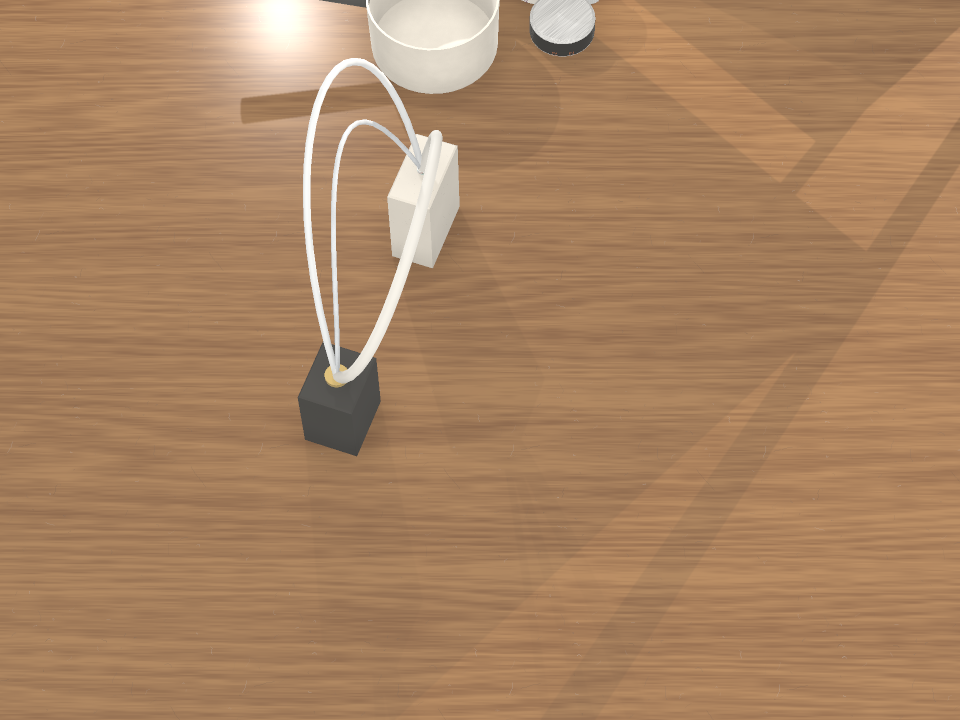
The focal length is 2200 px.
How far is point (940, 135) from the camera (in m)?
2.786
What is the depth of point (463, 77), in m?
2.810
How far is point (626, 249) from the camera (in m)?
2.708
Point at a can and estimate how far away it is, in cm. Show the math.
Location: (562, 26)
Endpoints: (530, 28), (594, 28)
Apparent span = 594 − 530 = 64 px
Physical span ≈ 8.3 cm
Distance from the camera = focal length × physical span / apparent span = 2200 × 8.3 / 64 = 285.3 cm
